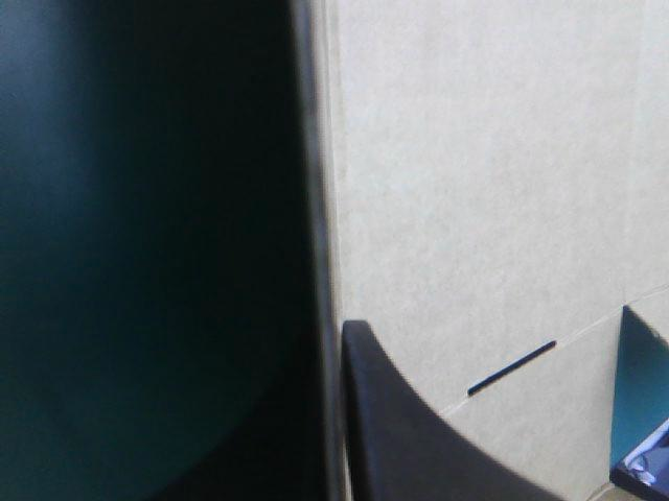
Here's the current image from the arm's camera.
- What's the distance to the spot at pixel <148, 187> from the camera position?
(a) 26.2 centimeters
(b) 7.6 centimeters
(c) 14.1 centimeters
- (c)
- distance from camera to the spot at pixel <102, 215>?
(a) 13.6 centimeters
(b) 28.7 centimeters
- (a)
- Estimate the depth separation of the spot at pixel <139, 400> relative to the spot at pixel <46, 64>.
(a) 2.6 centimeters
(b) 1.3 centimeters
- (a)
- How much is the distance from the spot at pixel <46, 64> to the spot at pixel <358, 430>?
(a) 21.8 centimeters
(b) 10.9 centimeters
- (b)
